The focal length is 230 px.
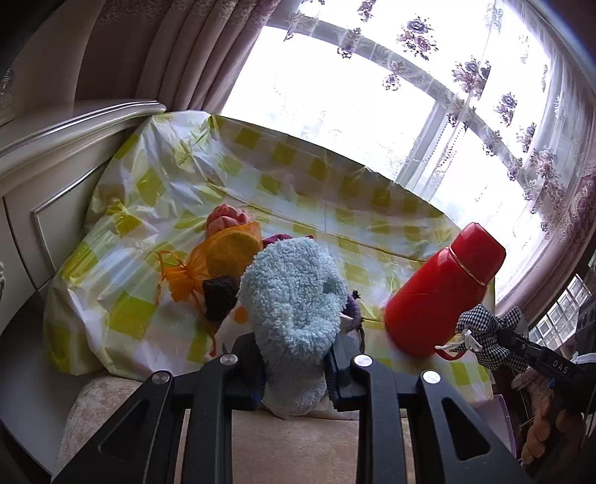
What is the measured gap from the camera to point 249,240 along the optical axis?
28.7 cm

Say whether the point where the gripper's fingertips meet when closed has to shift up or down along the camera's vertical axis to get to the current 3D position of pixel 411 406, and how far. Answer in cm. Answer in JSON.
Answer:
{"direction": "down", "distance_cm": 1.8}

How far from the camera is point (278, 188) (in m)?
0.587

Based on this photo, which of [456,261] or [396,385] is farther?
[456,261]

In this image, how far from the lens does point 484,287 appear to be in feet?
0.844

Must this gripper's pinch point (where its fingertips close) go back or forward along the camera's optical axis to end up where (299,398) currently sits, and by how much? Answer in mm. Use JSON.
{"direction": "back", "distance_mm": 25}

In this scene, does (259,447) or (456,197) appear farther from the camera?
(456,197)

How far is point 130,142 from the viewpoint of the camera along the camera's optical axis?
0.889ft

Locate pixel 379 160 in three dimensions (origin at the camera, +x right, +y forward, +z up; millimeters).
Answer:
(305, 728, 342)

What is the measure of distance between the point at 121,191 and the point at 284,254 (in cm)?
31.8

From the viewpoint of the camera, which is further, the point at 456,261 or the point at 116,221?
the point at 456,261

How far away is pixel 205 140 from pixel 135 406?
58.5 centimetres

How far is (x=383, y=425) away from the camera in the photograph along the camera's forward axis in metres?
0.046

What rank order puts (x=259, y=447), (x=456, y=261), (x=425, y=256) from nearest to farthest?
(x=259, y=447), (x=456, y=261), (x=425, y=256)

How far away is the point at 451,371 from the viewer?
1.064 ft

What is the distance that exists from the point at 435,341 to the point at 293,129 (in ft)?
2.208

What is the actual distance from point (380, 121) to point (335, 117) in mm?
158

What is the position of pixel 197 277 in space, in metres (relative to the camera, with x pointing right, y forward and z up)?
(-0.117, 0.264, -0.026)

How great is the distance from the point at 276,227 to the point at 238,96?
0.439 meters

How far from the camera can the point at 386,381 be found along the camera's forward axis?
0.064 m

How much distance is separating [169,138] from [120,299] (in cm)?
31.0

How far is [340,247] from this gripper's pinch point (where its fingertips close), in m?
0.412

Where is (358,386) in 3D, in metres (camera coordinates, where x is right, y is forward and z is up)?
(0.023, 0.069, -0.045)

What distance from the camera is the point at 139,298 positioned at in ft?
0.789

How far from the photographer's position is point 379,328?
1.166 ft

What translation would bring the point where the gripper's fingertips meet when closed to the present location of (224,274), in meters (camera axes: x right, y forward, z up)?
(-0.084, 0.140, 0.012)

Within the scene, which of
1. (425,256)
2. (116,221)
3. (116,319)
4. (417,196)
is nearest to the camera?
(116,319)
